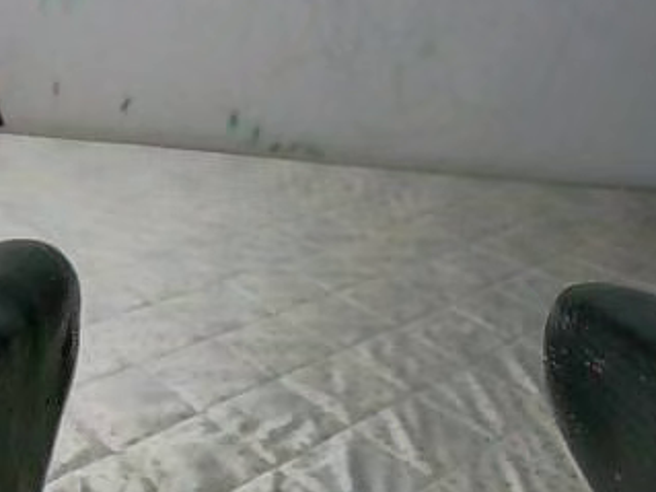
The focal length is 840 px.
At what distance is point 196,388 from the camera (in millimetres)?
809

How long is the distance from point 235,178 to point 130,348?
523 mm

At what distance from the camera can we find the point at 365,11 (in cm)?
137.4

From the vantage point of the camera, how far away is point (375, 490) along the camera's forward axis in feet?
2.34

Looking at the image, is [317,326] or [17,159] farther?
[17,159]

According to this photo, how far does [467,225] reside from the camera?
127.2 centimetres

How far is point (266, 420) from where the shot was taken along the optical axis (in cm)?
77.7

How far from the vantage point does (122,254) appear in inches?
41.02

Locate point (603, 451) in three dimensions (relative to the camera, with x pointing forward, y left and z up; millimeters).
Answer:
(95, -30, -23)

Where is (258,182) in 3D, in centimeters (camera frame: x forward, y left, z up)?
(133.2, 11.5, 10.2)

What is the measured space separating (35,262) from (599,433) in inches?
2.60

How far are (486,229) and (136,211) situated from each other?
1.696ft

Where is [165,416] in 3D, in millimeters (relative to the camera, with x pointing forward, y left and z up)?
(763, 151, -158)

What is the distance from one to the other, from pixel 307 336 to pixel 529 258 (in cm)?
41.7

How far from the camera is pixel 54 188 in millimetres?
1205

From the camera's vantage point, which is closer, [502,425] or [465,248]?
[502,425]

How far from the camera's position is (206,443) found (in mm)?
737

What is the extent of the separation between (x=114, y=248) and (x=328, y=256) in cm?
27.9

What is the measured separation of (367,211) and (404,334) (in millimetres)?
350

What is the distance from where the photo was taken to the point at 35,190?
3.899 feet

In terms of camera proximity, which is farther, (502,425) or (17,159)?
(17,159)
